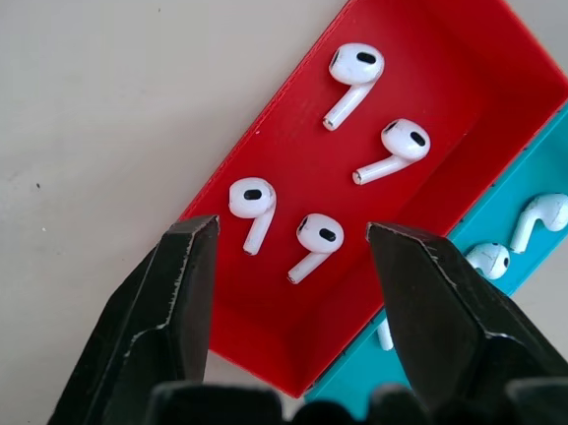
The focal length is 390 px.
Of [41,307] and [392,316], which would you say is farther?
[41,307]

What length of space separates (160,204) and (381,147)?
0.092 metres

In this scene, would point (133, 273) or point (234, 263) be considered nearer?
point (133, 273)

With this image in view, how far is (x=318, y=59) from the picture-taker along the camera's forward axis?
5.78 inches

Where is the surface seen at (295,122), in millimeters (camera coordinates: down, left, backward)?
(-35, -5, -151)

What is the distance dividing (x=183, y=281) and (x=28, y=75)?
11.1 centimetres

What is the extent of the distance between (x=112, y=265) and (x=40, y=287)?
29 millimetres

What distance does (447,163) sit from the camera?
17.0 cm

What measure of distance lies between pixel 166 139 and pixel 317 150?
59mm

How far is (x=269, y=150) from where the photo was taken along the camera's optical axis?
5.96 inches

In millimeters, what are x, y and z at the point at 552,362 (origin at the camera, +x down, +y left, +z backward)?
(24, -42, -63)

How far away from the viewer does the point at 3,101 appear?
128 mm

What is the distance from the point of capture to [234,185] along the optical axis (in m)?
0.149

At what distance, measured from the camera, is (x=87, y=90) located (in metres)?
0.133

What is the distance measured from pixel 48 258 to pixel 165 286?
10.7cm

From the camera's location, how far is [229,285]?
16.8 cm

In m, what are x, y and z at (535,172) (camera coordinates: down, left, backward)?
(-0.018, -0.113, -0.179)

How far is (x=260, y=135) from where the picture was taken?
14.9 cm

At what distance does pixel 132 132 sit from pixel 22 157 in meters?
0.040

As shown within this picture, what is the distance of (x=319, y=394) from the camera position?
0.599 ft

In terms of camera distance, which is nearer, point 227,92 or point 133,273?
point 133,273
